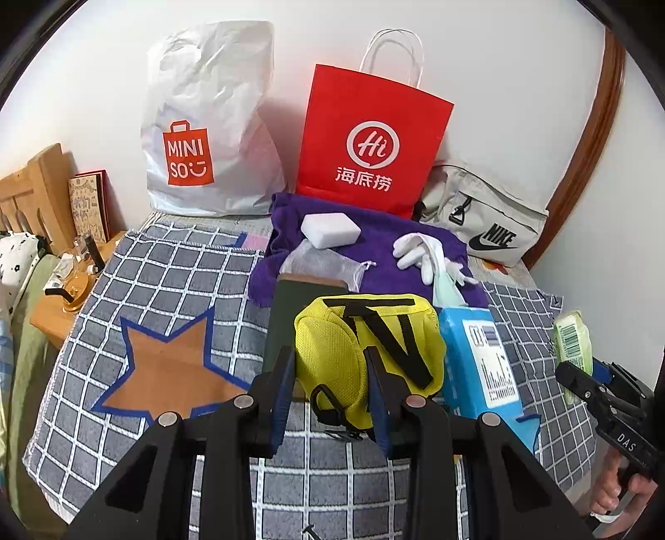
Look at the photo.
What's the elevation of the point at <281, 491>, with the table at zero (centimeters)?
Its height is 0.0 centimetres.
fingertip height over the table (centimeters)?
The drop is 13.8 centimetres.
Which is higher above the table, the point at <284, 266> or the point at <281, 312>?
It's the point at <281, 312>.
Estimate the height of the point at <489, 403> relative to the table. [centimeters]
Its height is 5.6 centimetres.
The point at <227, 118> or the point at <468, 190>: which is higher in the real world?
It's the point at <227, 118>.
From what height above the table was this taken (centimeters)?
It's 25.7 centimetres up.
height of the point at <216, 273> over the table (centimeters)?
It's 0.0 centimetres up.
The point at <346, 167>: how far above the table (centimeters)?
Its height is 10.2 centimetres.
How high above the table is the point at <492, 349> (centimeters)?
It's 5.7 centimetres up.
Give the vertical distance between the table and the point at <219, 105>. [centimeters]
Its height is 20.0 centimetres.
